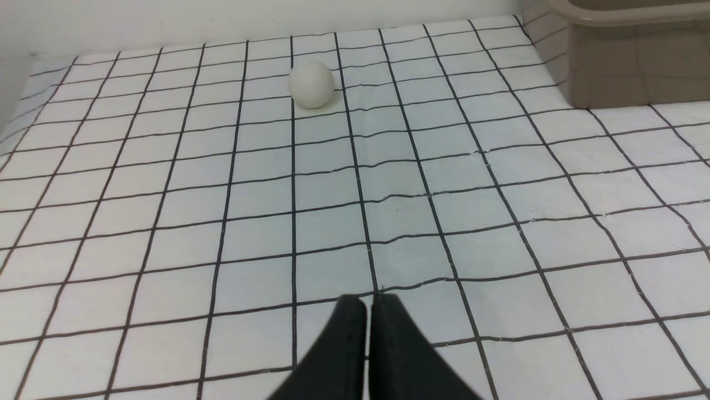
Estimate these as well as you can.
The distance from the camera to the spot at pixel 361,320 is 10.0 centimetres.
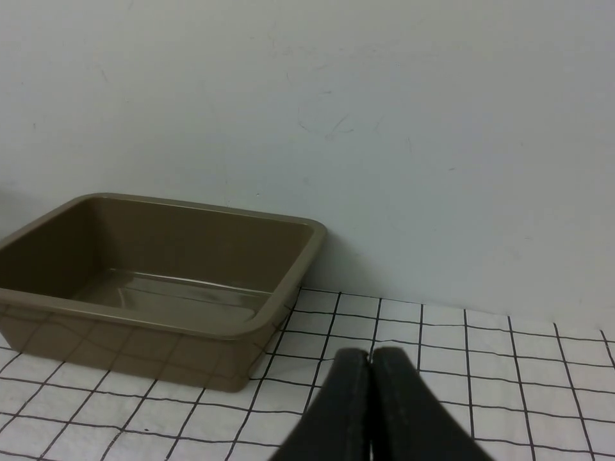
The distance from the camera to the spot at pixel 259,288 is 70.2 centimetres.
